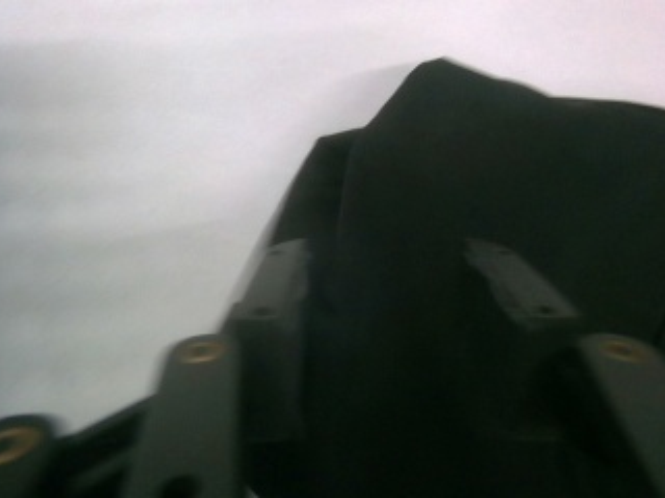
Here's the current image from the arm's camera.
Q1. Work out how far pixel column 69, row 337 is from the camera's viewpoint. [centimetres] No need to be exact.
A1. The depth is 11 cm.

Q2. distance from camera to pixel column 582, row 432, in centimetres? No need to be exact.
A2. That's 6 cm.

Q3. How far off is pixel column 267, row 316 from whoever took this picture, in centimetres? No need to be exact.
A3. It's about 7 cm away.

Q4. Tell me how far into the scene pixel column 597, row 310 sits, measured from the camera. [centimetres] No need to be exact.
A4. 14 cm.

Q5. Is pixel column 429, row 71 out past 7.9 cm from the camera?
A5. yes

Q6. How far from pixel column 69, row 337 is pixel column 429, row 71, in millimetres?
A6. roughly 141 mm

